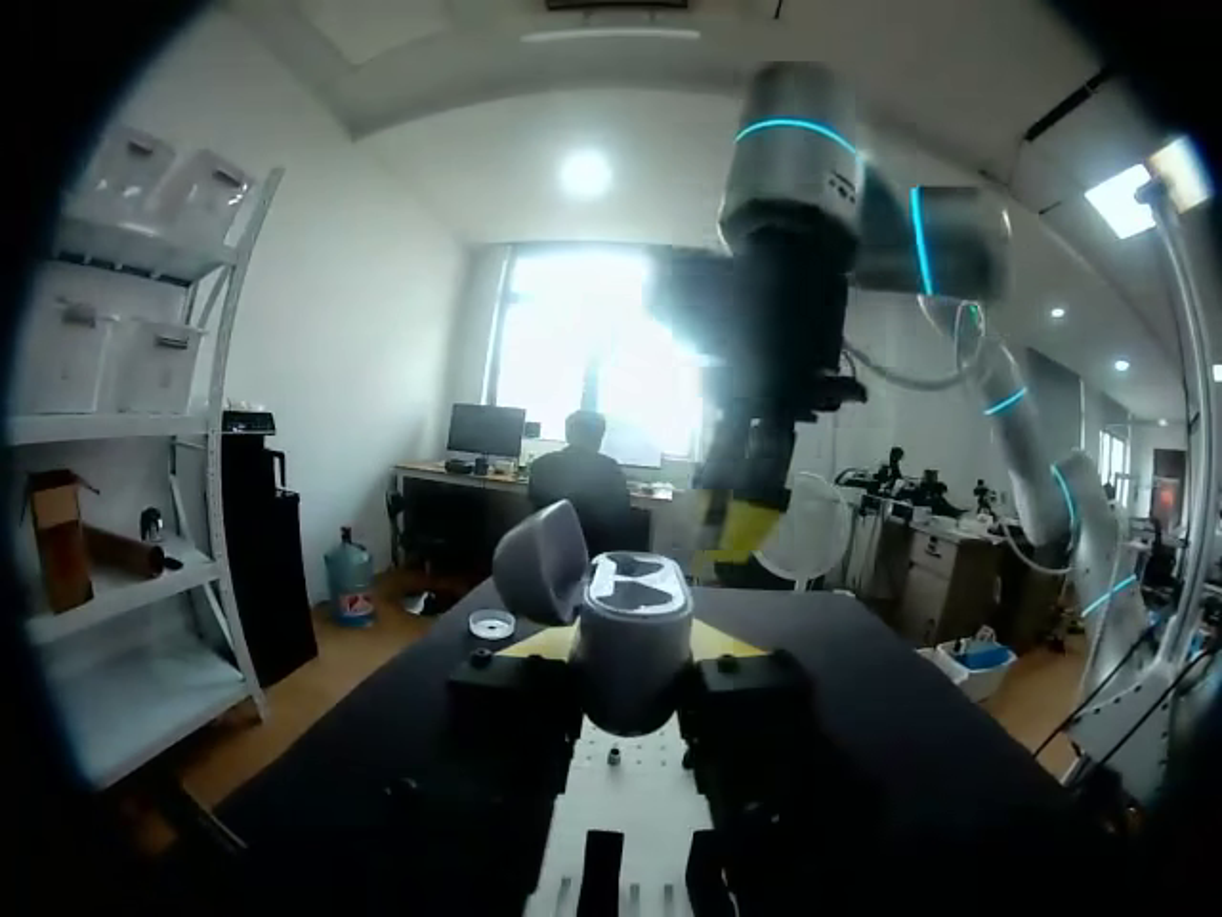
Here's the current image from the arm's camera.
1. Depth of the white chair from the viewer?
approximately 46 inches
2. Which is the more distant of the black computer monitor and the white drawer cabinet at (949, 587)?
the black computer monitor
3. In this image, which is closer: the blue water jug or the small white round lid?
the small white round lid
